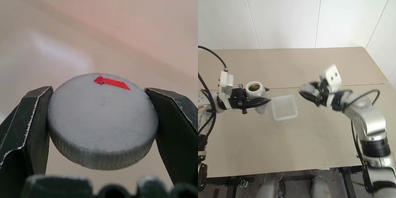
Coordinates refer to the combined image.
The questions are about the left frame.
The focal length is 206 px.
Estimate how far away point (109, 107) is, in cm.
8.6
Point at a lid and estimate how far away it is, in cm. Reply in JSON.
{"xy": [102, 121], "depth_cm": 8.0}
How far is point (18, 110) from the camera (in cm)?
7.1
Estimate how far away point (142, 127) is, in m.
0.079
